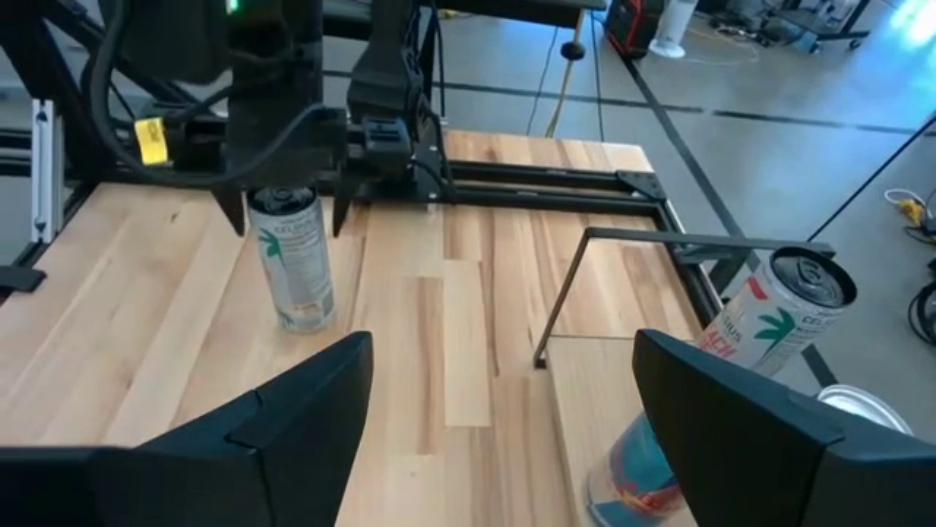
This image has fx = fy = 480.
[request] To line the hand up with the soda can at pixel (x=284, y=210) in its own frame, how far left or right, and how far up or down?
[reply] Move 14.9 cm to the left and 3.2 cm down.
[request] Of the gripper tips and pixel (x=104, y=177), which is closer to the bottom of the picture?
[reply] The gripper tips are closer to the bottom edge than pixel (x=104, y=177).
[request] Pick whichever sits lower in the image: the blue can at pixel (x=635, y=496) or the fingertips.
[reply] The blue can at pixel (x=635, y=496) is lower in the image.
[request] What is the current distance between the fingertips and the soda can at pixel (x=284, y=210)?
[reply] About 30.2 cm.
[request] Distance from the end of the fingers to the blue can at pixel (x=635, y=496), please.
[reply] Close to 23.2 cm.
